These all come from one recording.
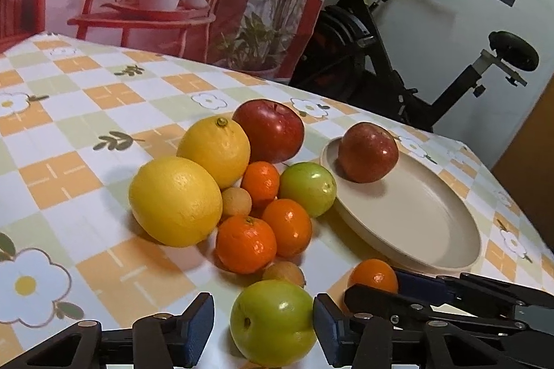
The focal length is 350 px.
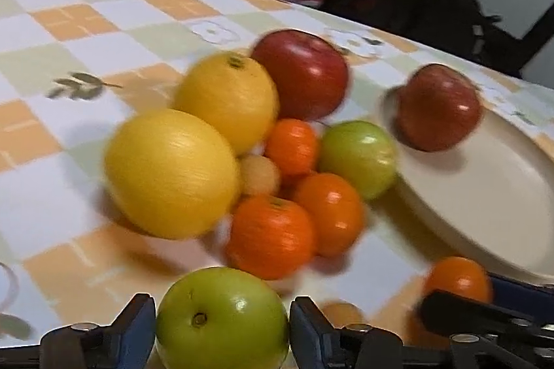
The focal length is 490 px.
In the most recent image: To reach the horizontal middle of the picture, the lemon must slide right.
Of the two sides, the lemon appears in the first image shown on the left.
